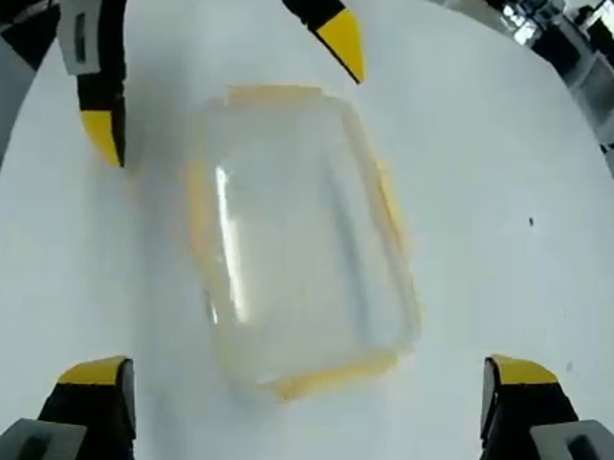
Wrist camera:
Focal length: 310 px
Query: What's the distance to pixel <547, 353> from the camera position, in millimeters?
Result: Estimated at 267 millimeters.
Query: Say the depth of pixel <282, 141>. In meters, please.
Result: 0.260 meters from the camera.
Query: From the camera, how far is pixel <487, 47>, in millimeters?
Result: I'd say 484 millimeters.
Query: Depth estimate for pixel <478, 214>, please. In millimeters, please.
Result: Around 298 millimeters.
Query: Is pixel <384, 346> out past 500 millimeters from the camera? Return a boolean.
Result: False
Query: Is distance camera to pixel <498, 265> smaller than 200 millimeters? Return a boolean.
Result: False
